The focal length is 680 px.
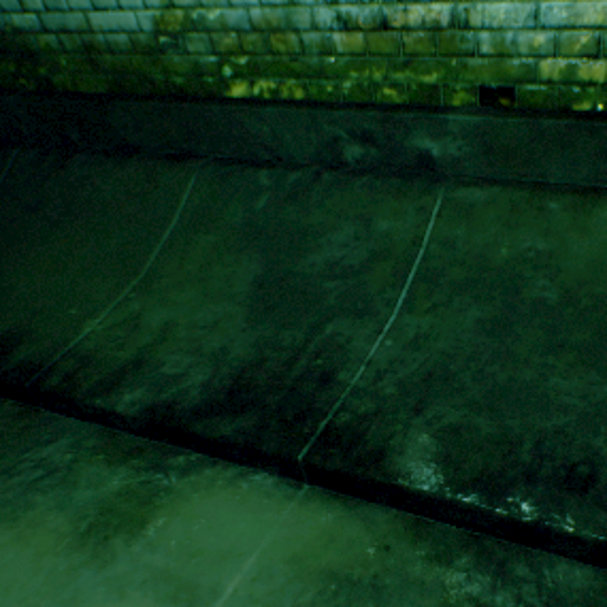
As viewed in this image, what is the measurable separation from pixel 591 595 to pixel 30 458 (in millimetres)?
2018

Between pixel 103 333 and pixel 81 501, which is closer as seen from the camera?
pixel 81 501

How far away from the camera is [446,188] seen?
2.80 metres

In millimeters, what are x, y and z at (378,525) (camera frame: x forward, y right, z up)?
(1991, 227, -678)

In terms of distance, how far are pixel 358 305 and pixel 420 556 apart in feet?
3.59

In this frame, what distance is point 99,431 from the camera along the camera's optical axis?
8.82 feet

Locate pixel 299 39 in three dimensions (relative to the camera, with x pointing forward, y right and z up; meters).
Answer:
(3.10, 0.02, 1.06)

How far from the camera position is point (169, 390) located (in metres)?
2.59

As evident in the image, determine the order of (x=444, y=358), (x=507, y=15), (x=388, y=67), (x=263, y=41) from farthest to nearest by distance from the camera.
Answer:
(x=263, y=41) → (x=388, y=67) → (x=507, y=15) → (x=444, y=358)

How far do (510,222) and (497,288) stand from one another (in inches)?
11.5

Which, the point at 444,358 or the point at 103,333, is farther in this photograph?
the point at 103,333

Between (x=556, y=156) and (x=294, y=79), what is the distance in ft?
4.01

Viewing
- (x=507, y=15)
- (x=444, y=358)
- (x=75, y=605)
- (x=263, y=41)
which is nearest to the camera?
(x=75, y=605)

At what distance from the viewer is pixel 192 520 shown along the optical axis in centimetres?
218

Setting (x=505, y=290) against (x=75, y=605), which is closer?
(x=75, y=605)

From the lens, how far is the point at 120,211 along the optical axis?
360 centimetres

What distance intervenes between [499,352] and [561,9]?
121cm

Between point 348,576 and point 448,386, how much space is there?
0.72m

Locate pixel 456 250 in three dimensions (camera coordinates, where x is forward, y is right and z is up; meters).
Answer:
(2.64, 0.60, 0.20)

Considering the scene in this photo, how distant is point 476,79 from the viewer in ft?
9.00

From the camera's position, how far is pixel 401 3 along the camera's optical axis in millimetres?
2766

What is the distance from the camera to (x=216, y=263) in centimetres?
313

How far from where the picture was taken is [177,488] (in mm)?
2325
